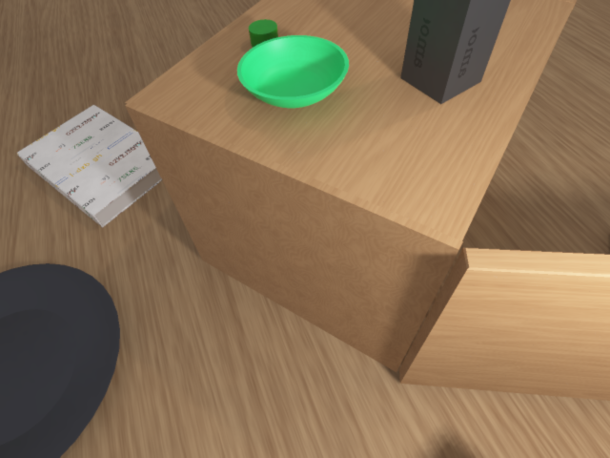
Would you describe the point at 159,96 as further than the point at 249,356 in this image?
No

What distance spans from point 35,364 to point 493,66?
533mm

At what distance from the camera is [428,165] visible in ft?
0.824

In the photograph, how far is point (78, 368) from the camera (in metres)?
0.415

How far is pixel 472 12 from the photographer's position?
23.5cm

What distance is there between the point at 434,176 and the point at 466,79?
3.55 inches

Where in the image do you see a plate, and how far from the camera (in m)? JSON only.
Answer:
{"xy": [7, 367], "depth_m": 0.421}

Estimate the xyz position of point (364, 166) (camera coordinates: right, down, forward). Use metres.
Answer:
(0.039, -0.040, 0.253)

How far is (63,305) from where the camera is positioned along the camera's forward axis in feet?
1.501

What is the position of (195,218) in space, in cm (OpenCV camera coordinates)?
(-11.2, -1.1, 39.7)

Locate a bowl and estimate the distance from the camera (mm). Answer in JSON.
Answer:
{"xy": [293, 70], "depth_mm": 313}

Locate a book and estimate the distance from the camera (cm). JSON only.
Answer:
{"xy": [94, 163], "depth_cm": 56.8}

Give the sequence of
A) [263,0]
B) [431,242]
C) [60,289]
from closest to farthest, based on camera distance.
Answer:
[431,242] → [263,0] → [60,289]

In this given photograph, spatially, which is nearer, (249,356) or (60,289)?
(249,356)

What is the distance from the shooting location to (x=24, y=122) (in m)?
0.676

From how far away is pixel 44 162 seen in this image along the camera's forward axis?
0.575m

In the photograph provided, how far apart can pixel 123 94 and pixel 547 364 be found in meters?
0.746

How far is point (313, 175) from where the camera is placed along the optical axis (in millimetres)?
251

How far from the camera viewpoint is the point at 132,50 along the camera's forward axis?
79.8cm

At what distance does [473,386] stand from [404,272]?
20.0cm
